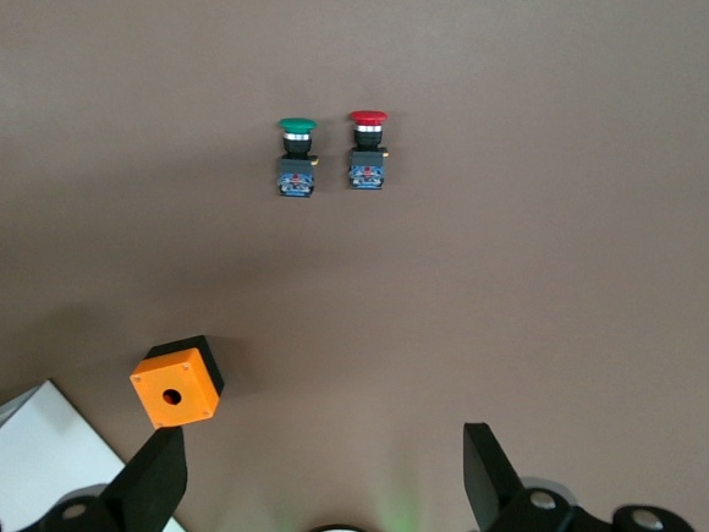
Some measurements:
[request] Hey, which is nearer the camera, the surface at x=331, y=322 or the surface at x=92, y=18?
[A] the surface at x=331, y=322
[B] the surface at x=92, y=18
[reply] B
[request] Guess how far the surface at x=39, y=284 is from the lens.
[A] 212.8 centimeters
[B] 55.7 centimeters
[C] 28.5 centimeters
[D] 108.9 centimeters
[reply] B
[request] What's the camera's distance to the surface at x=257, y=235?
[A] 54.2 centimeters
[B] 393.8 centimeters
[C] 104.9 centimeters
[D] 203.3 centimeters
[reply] A
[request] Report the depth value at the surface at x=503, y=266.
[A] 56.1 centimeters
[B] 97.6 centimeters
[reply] A
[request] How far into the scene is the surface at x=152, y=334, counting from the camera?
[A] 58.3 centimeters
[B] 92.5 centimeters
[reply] A
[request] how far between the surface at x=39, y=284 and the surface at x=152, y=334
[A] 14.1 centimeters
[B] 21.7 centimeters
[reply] A
